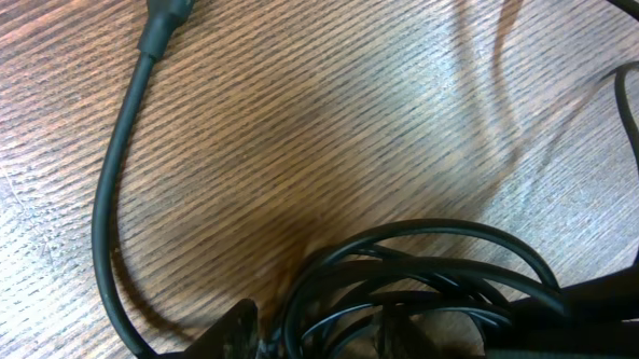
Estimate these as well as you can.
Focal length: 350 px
offset from gripper axis to the small plug located at <157, 25> (centimeters):
left by 4.2, up by 7.2
fingertip approach distance the small plug located at <157, 25> (centimeters):
2.9
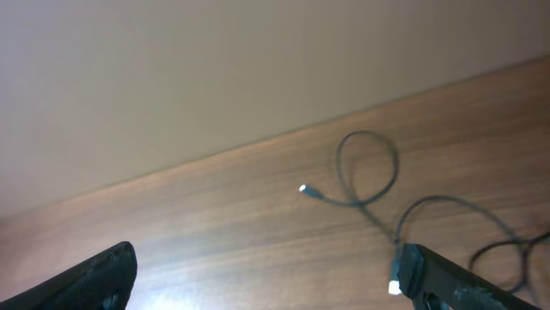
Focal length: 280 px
fingertip approach distance the small plug located at <306, 189> (centimeters):
34.0
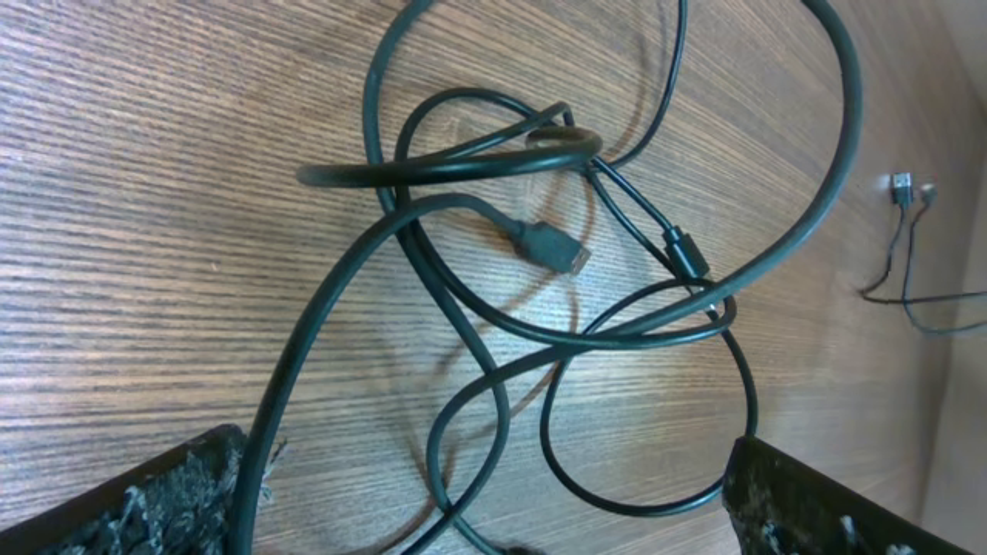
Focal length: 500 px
fingertip approach distance the small plug located at <546, 247> (centimeters):
10.6
